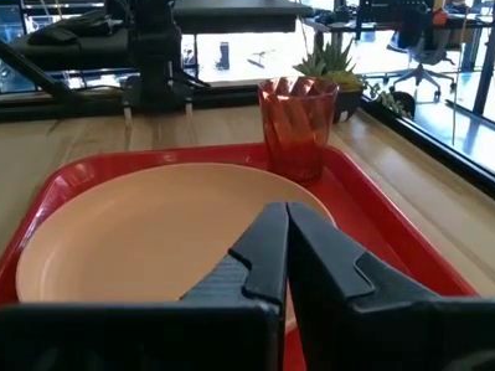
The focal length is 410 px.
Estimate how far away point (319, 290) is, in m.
0.07
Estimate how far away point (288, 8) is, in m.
1.07
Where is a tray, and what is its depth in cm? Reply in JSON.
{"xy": [369, 216], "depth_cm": 41.9}
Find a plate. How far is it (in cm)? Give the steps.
Pixel: (139, 236)
Edge pixels: (16, 282), (302, 187)
Size in the image = √((302 - 16)² + (282 - 187)²) = 301 px
Actual size ≈ 25.7 cm
Distance from the camera = focal length · actual size / size in the image = 410 · 25.7 / 301 = 35.0 cm
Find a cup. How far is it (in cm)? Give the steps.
Pixel: (290, 103)
Edge pixels: (263, 121), (328, 134)
Size in the image = √((328 - 263)² + (134 - 121)²) = 66 px
Actual size ≈ 7.8 cm
Distance from the camera = focal length · actual size / size in the image = 410 · 7.8 / 66 = 48.5 cm
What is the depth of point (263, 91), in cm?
48.0
